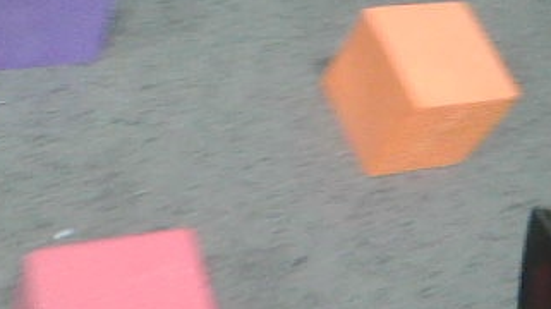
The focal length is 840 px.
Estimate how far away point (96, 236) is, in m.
0.361
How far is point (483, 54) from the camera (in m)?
0.413
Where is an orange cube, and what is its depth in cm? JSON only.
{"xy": [417, 84], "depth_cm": 38.8}
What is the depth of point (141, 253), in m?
0.296
